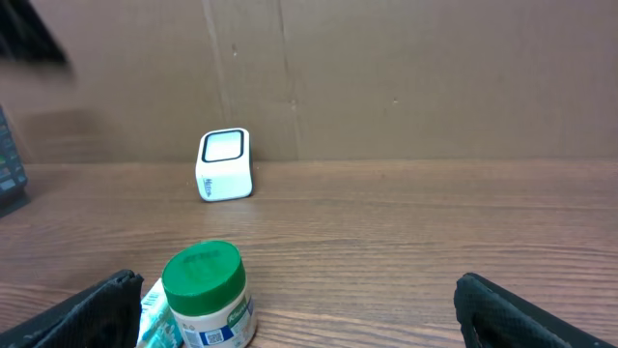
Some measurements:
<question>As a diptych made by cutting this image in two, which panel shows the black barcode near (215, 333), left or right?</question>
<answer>Left</answer>
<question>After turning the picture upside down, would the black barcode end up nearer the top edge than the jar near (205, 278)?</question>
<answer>Yes</answer>
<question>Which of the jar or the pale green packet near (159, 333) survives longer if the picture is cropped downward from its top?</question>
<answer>The pale green packet</answer>
